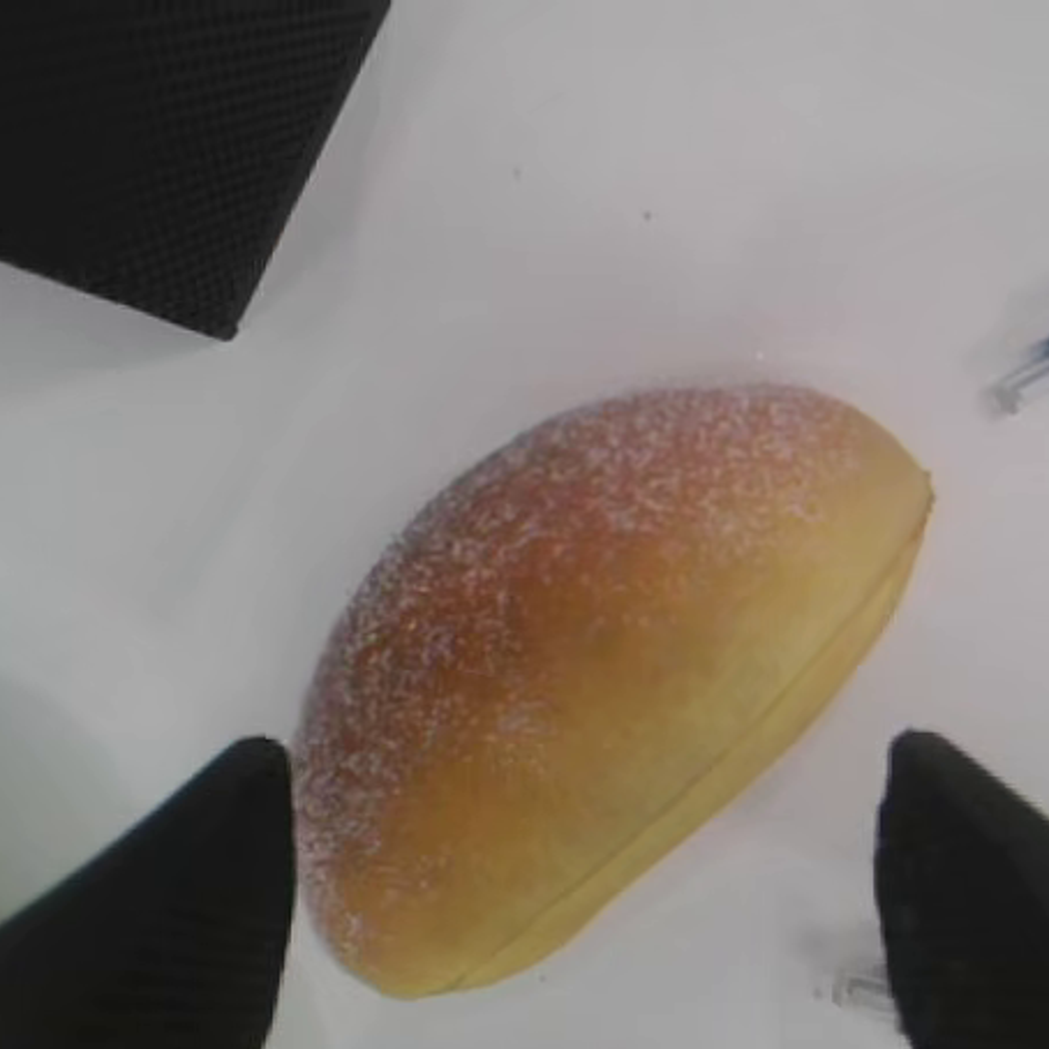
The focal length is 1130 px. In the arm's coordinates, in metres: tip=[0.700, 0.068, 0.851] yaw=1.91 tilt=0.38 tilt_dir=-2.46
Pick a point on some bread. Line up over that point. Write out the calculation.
Bread: pixel (611, 671)
Going straight down, the gripper lands at: (607, 763)
Offset right in the picture: about 0.000 m
Offset up in the picture: about 0.013 m
Picture right, in the arm's axes = (cos(yaw), sin(yaw)) = (cos(1.91), sin(1.91)) = (-0.333, 0.943)
Picture up, in the arm's axes = (-sin(yaw), cos(yaw)) = (-0.943, -0.333)
Move = offset right * picture right + offset up * picture up = 0.000 * (-0.333, 0.943) + 0.013 * (-0.943, -0.333) = (-0.012, -0.004) m
New position = tip + move = (0.700, 0.068) + (-0.012, -0.004) = (0.688, 0.064) m
Distance to move = sqrt((-0.012)^2 + (-0.004)^2) = 0.013 m
Lined up to begin with (within 0.02 m)? 0.013 < 0.02, so yes
